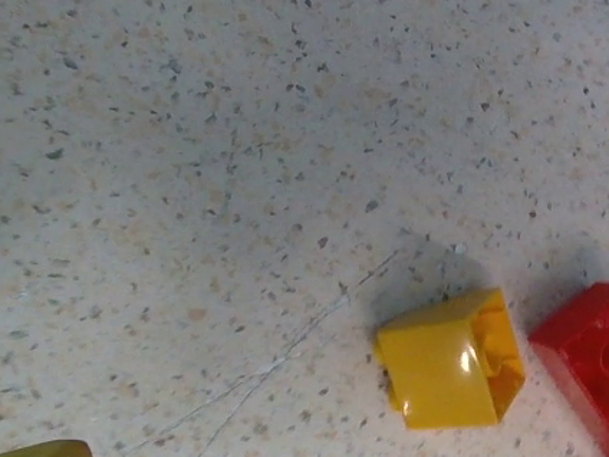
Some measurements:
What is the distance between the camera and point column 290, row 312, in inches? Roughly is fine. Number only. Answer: 7
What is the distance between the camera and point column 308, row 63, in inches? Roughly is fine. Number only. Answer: 7
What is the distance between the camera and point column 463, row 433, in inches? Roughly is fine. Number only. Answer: 7
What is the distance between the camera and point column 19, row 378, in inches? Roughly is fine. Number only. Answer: 6
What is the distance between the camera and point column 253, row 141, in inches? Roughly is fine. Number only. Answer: 7
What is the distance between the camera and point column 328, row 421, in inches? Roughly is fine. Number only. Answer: 7
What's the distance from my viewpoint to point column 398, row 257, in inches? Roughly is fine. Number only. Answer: 7
